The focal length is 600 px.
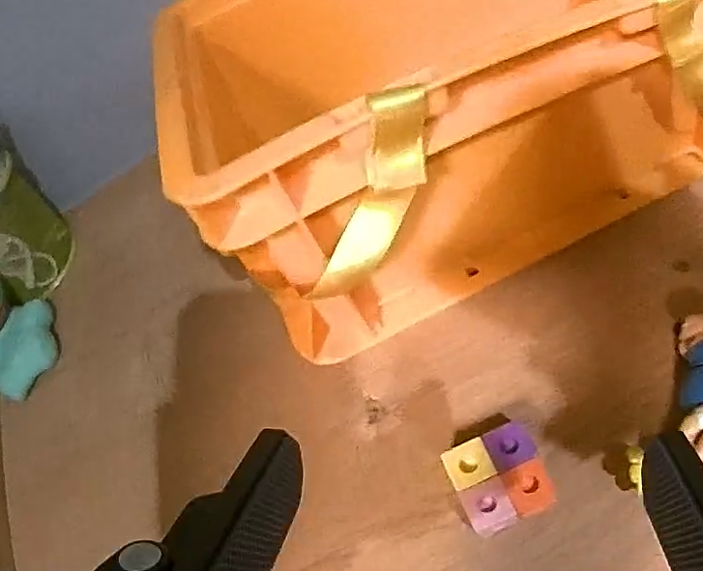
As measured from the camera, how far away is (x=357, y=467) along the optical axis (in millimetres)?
286

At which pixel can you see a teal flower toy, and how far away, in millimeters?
[21,354], 403 millimeters

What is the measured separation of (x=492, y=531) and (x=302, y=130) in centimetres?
18.5

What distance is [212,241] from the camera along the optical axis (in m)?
0.222

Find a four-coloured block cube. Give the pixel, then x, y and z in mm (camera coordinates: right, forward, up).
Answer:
[498,479], at (61, 238, -85)

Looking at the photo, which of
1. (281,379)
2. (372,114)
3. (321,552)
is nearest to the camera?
(372,114)

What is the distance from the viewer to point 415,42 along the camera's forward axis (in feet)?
1.244

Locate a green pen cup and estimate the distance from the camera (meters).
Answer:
[5, 231], 0.411 meters

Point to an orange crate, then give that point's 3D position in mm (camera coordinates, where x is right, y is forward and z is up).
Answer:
[527, 183], at (87, 279, 51)

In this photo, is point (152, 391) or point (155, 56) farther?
point (152, 391)

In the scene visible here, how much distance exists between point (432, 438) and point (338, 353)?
7.0 centimetres

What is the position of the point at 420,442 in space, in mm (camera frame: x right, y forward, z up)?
(32, 281, -78)

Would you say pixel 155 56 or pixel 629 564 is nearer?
pixel 629 564

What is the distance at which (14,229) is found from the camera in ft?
1.373

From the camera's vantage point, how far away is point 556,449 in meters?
0.253

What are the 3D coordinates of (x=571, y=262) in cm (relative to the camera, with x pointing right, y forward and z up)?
(12.0, 30.4, 1.2)

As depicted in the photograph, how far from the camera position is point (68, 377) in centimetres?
40.2

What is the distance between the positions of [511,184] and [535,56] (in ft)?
0.269

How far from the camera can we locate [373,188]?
0.222 metres

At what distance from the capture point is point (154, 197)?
19.02 inches

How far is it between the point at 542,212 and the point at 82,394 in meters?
0.331
